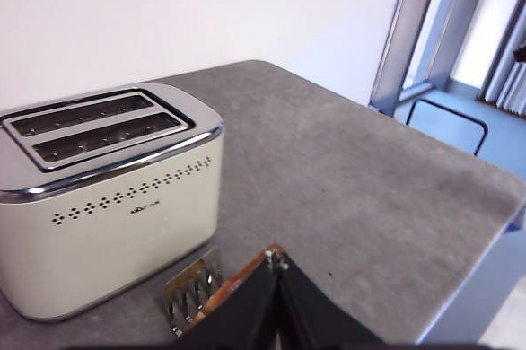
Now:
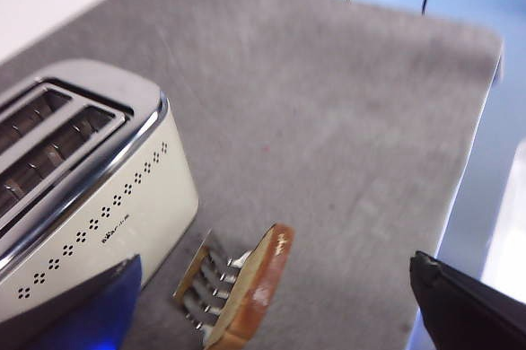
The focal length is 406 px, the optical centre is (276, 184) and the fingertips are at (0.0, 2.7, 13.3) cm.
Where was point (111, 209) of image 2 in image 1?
[149, 188]
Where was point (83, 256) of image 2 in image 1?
[112, 215]
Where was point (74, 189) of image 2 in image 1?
[128, 159]
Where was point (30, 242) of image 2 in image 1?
[81, 180]
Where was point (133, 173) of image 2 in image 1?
[176, 168]
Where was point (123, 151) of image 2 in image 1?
[174, 147]
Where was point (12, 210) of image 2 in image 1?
[77, 156]
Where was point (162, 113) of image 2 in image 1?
[215, 134]
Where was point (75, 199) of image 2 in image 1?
[126, 166]
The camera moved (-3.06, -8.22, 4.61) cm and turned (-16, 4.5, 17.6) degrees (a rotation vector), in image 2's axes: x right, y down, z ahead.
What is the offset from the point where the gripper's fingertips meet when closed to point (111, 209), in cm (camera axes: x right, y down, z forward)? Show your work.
In image 1: (149, 188)
Lens distortion: small
Without the rotation = (149, 188) rotated by (16, -4.5, -17.6) degrees = (100, 118)
Shift in y = 118 - 209 = -91 px
Pixels from centre = 118 - 184 = -66 px
Depth = (focal length * move down - pixels from centre * move ahead) / shift = (406 * (-8.22) - (-66) * 4.61) / (-91) = (-3337.32 - (-304.26)) / (-91) = -3033.06 / (-91) = 33.3 cm
Right of the camera = (x - centre x) * depth / focal length = (111 - 276) * 33.3 / 406 = -13.5 cm
Down from the camera = (y - centre y) * depth / focal length = (209 - 184) * 33.3 / 406 = 2.1 cm
Offset = (right, down, depth) - fingertips = (-13.5, 2.1, 33.3) - (0.0, 2.7, 13.3) = (-13.5, -0.6, 20.0) cm
Between the fingers? no
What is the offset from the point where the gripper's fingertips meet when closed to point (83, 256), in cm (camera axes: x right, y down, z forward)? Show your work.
In image 1: (112, 215)
Lens distortion: small
Without the rotation = (112, 215) rotated by (16, -4.5, -17.6) degrees = (74, 157)
Shift in y = 157 - 256 = -99 px
Pixels from centre = 157 - 184 = -27 px
Depth = (focal length * move down - pixels from centre * move ahead) / shift = (406 * (-8.22) - (-27) * 4.61) / (-99) = (-3337.32 - (-124.47)) / (-99) = -3212.85 / (-99) = 32.5 cm
Right of the camera = (x - centre x) * depth / focal length = (83 - 276) * 32.5 / 406 = -15.4 cm
Down from the camera = (y - centre y) * depth / focal length = (256 - 184) * 32.5 / 406 = 5.8 cm
Offset = (right, down, depth) - fingertips = (-15.4, 5.8, 32.5) - (0.0, 2.7, 13.3) = (-15.4, 3.1, 19.2) cm
Between the fingers? no
